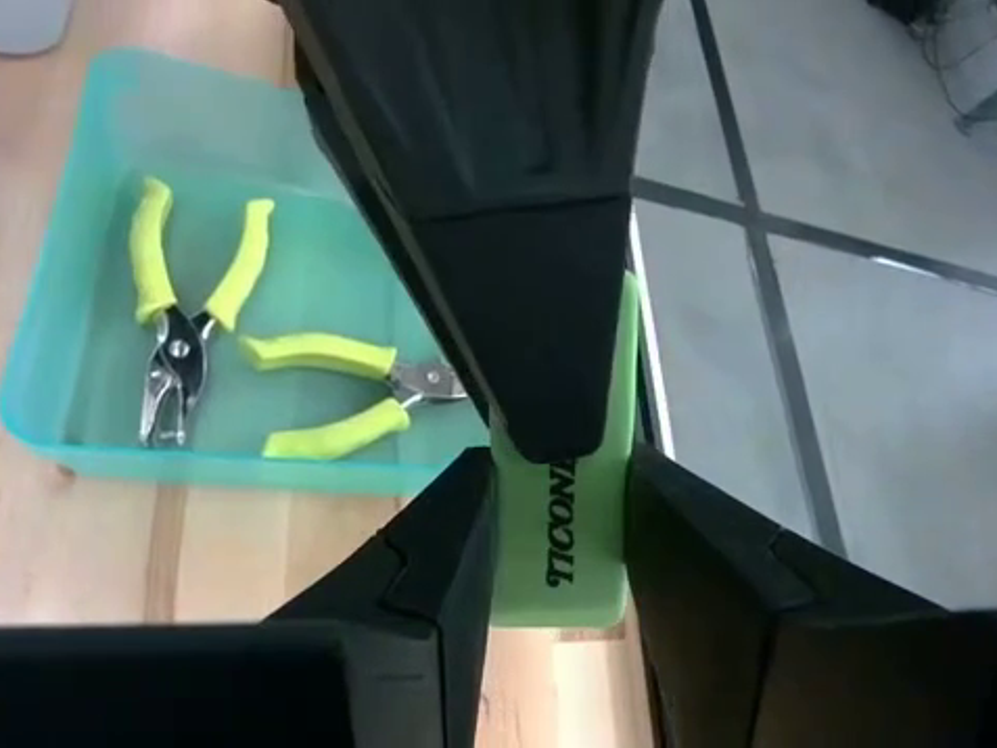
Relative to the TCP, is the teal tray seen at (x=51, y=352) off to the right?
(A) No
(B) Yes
(A) No
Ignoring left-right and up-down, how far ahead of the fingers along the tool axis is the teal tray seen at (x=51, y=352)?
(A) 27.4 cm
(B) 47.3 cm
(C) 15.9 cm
(C) 15.9 cm
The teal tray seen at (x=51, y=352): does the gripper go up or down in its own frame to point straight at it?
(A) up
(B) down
(B) down
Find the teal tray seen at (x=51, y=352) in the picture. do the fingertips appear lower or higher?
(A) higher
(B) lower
(B) lower
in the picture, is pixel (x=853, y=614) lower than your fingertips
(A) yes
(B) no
(A) yes
